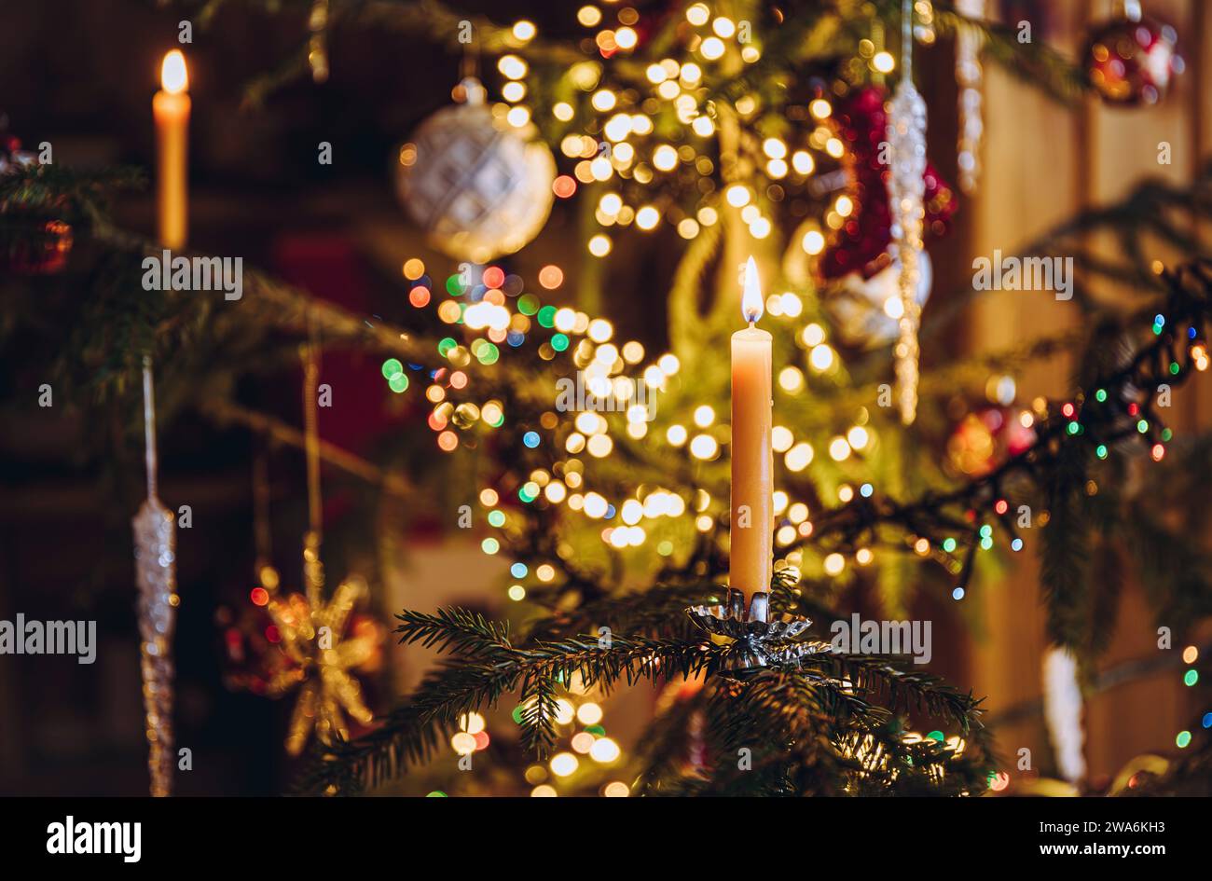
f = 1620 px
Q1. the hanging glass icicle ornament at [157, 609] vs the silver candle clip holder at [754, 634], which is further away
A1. The hanging glass icicle ornament

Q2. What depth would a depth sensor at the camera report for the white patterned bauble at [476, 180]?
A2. 0.70 m

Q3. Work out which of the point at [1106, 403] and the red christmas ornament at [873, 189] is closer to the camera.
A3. The point at [1106, 403]

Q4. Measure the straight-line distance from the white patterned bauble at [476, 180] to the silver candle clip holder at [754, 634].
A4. 0.31 m

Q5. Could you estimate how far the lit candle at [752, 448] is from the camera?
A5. 0.47 m

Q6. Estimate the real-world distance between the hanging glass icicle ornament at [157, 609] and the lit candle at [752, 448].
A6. 0.22 m

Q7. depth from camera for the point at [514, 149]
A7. 0.70 m

